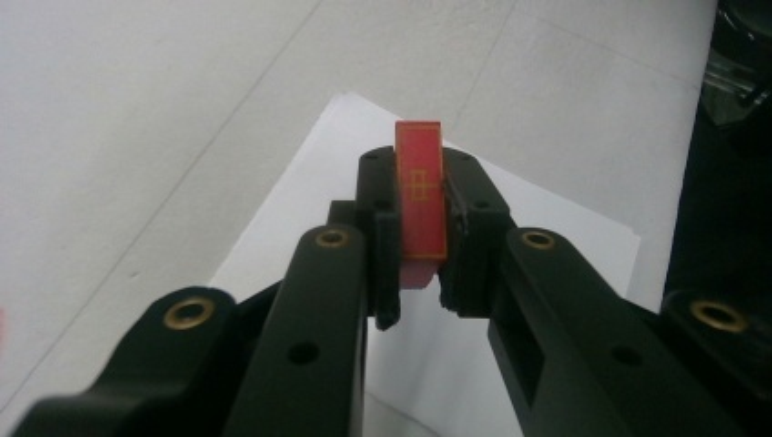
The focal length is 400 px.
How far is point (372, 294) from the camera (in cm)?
8.8
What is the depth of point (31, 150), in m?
0.16
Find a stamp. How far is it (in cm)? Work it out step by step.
Location: (419, 192)
Opposite edges: (417, 120), (425, 285)
Apparent size = sqrt((425 - 417)^2 + (285 - 120)^2) = 165 px
Real size ≈ 4.5 cm
Distance = focal length * real size / apparent size = 400 * 4.5 / 165 = 10.9 cm
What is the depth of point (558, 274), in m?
0.07
